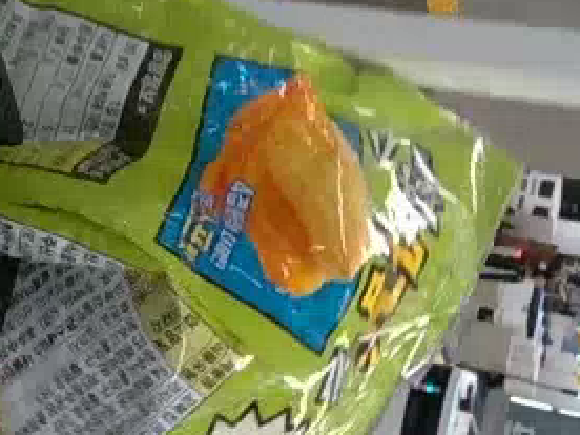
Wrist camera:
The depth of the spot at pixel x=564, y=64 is 21 cm.
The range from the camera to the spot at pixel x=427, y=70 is 23 cm.
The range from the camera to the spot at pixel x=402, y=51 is 23 cm.
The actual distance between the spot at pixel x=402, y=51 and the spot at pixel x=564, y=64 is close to 4 cm.
